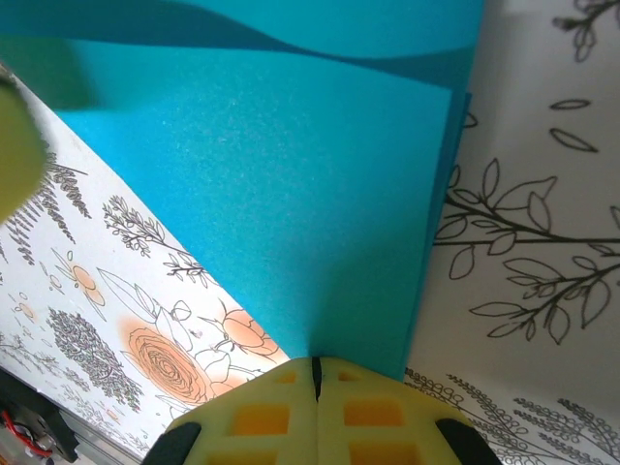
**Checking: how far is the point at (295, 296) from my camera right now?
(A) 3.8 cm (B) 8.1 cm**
B

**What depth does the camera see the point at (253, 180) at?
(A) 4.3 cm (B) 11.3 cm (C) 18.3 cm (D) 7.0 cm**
D

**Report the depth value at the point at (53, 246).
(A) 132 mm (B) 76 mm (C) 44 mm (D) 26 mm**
A

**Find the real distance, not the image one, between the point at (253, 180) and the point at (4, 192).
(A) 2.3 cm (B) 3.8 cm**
B

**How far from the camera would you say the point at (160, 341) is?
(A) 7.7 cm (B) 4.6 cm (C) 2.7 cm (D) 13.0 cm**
D

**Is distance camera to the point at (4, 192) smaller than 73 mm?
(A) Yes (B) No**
A

